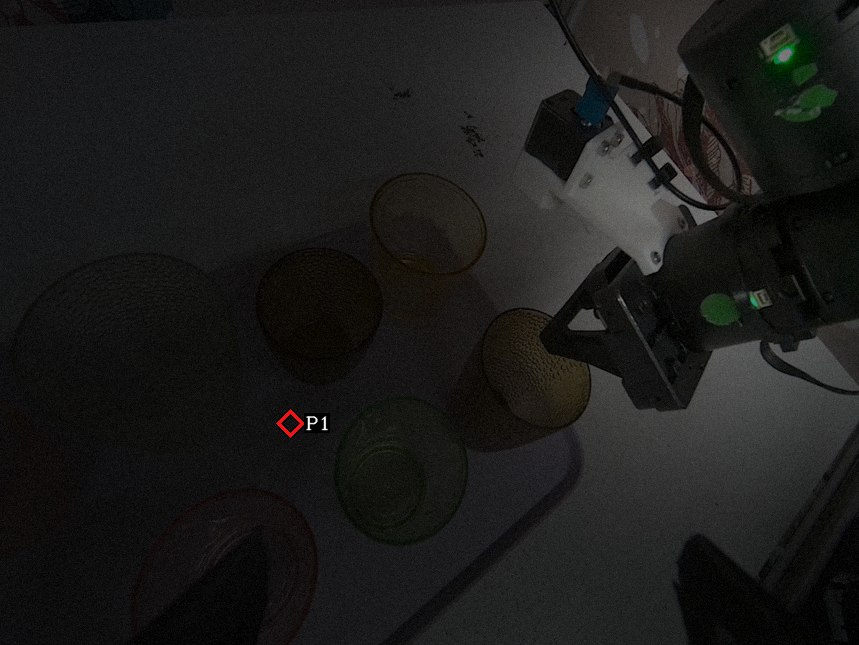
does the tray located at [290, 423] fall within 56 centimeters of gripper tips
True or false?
true
